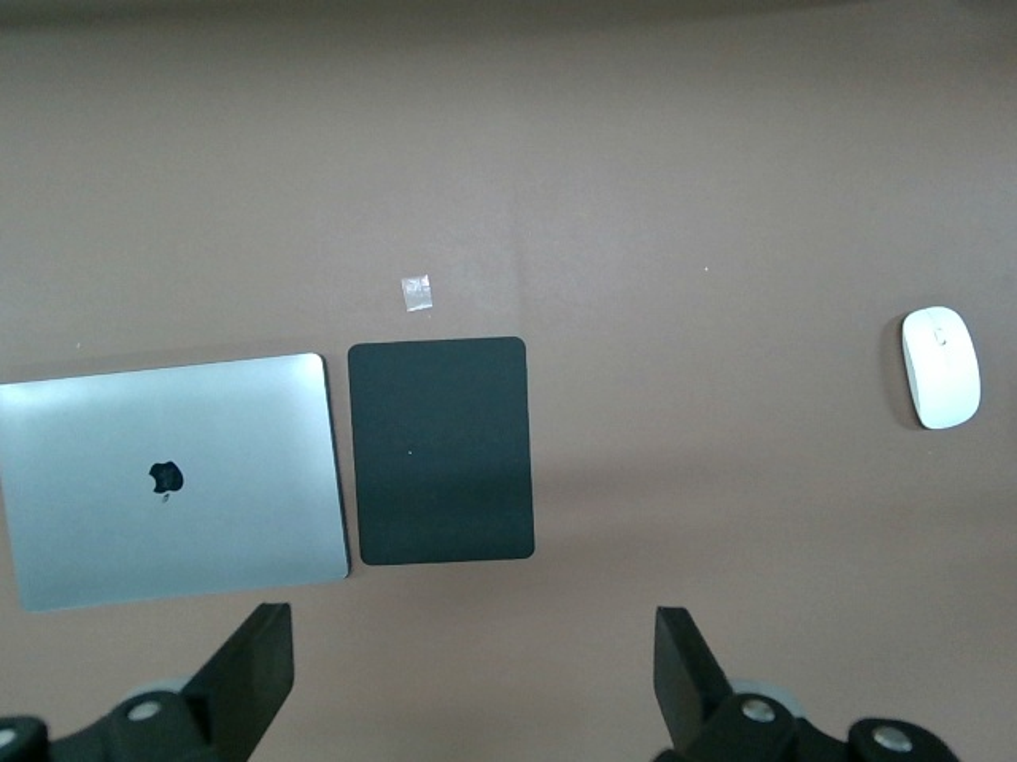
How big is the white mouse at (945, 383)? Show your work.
Physical size ≈ 11.2 cm
Edges: (930, 307), (954, 425)
Apparent size = √((954 − 930)² + (425 − 307)²) = 120 px
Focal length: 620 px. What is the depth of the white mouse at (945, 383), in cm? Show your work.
Distance = focal length × physical size / apparent size = 620 × 11.2 / 120 = 57.9 cm
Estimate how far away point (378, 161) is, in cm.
55.2
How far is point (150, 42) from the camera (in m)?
0.543
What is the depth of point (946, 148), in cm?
55.8
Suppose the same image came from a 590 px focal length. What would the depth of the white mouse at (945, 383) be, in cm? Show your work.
Distance = focal length × physical size / apparent size = 590 × 11.2 / 120 = 55.1 cm
